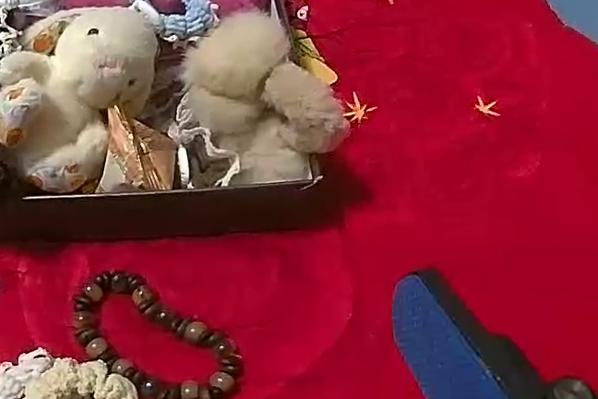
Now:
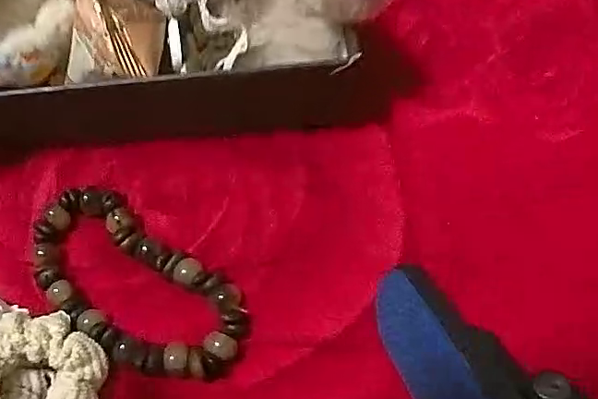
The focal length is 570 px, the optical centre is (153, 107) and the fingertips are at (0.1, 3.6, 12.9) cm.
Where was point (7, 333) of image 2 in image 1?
[64, 373]
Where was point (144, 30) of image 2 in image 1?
[163, 155]
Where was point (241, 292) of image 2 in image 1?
[236, 344]
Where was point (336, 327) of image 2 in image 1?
[303, 368]
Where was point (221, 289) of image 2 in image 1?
[222, 342]
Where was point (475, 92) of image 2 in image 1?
[408, 201]
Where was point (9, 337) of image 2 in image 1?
[65, 376]
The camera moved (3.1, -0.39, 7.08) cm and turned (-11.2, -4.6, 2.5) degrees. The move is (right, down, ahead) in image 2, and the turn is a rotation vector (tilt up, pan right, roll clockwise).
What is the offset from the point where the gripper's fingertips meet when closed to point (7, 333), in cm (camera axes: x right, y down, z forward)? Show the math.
Match in image 1: (64, 373)
Lens distortion: noticeable, but triangulation still works here
With the camera's turn undone = (64, 373) rotated by (11.2, 4.6, -2.5) degrees = (123, 248)
Shift in x = 123 - 7 = 116 px
Pixels from centre = 123 - 153 = -30 px
Depth = (focal length * move right - pixels from centre * move ahead) / shift = (570 * 3.1 - (-30) * 7.08) / 116 = (1767 - (-212.4)) / 116 = 1979.4 / 116 = 17.1 cm
Right of the camera: about -4.7 cm
Down from the camera: about 7.4 cm
Offset = (right, down, depth) - fingertips = (-4.7, 7.4, 17.1) - (0.1, 3.6, 12.9) = (-4.8, 3.8, 4.2) cm
Between the fingers? no
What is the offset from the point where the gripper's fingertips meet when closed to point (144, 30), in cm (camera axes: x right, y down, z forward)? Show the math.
Match in image 1: (163, 155)
Lens distortion: small
With the camera's turn undone = (163, 155) rotated by (11.2, 4.6, -2.5) degrees = (209, 42)
Shift in x = 209 - 144 = 65 px
Pixels from centre = 209 - 153 = 56 px
Depth = (focal length * move right - pixels from centre * move ahead) / shift = (570 * 3.1 - 56 * 7.08) / 65 = (1767 - 396.48) / 65 = 1370.52 / 65 = 21.1 cm
Right of the camera = (x - centre x) * depth / focal length = (144 - 153) * 21.1 / 570 = -0.3 cm
Down from the camera = (y - centre y) * depth / focal length = (30 - 107) * 21.1 / 570 = -2.9 cm
Offset = (right, down, depth) - fingertips = (-0.3, -2.9, 21.1) - (0.1, 3.6, 12.9) = (-0.4, -6.5, 8.2) cm
Between the fingers? no
